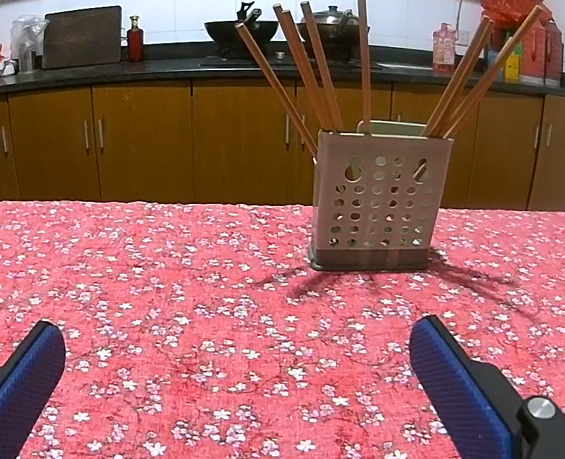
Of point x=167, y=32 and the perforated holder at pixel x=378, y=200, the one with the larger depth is point x=167, y=32.
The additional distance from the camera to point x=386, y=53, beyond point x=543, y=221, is 139.6 centimeters.
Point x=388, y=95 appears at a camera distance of 150.5 centimeters.
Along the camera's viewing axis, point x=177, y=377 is 27.5 centimeters out.
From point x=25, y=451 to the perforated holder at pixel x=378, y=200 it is 36.3 centimeters.
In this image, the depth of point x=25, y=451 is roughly 19.3 centimeters.
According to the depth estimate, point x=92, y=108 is 138.0 centimeters from the camera.
